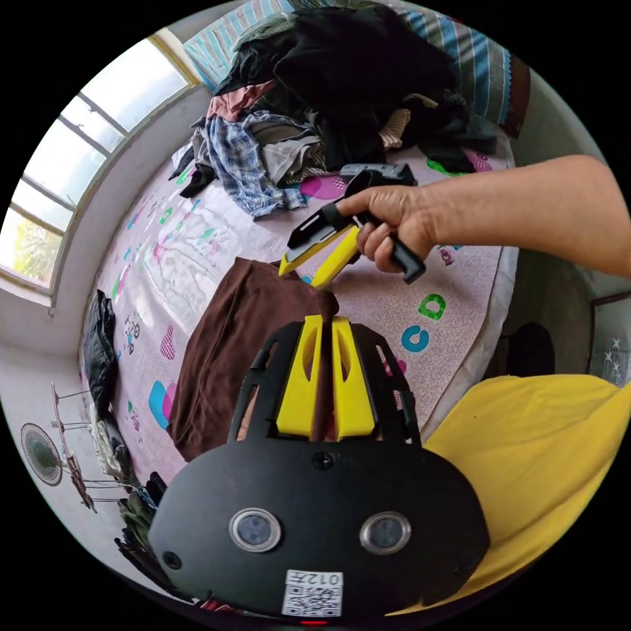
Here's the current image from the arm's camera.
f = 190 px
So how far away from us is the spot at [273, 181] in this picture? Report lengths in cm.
Approximately 40.8 cm
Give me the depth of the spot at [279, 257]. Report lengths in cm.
Approximately 37.7 cm
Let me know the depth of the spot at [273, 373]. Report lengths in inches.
Approximately 3.2 in
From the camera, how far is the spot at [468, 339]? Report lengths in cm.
Approximately 25.1 cm
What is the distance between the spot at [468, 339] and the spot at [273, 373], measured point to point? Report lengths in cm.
Approximately 32.5 cm
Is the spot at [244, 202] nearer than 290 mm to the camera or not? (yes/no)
No
